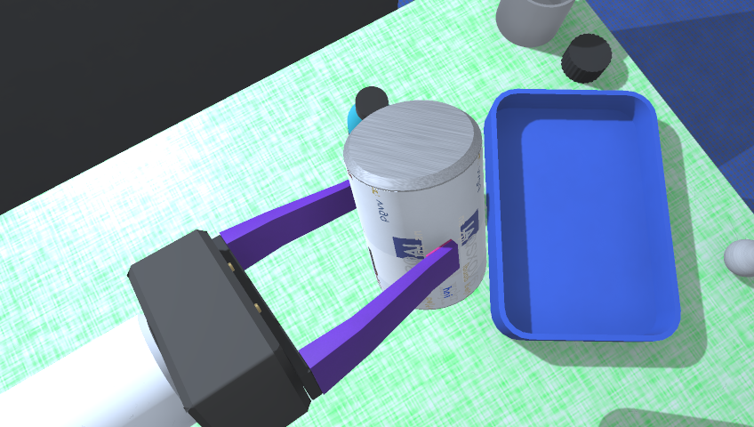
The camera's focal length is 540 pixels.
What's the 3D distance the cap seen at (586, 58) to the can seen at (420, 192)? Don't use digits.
Forty-five centimetres
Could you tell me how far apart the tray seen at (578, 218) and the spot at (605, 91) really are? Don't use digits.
Fourteen centimetres
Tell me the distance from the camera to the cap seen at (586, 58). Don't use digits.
Sixty-two centimetres
